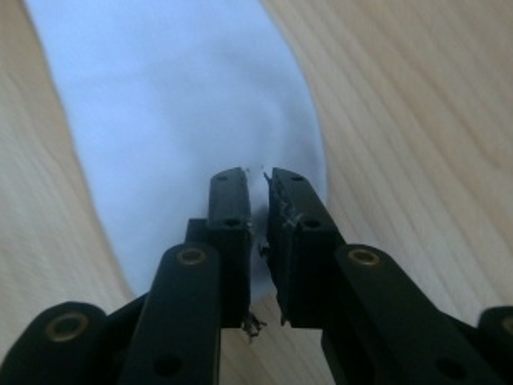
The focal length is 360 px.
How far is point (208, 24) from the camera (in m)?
0.134
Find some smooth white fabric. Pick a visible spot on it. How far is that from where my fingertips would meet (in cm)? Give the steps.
Where the fingertips would meet: at (248, 205), depth ≈ 11.2 cm
Smooth white fabric: at (179, 81), depth ≈ 13.0 cm
Ahead = object depth − fingertip depth = 13.0 − 11.2 = 1.8 cm
Right of the fingertips ≈ -2.3 cm
Down from the fingertips ≈ -4.3 cm
Distance = √(ahead² + right² + down²) = √(1.8² + (-2.3)² + (-4.3)²) = 5.2 cm
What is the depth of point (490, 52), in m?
0.146
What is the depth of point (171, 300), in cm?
5.9
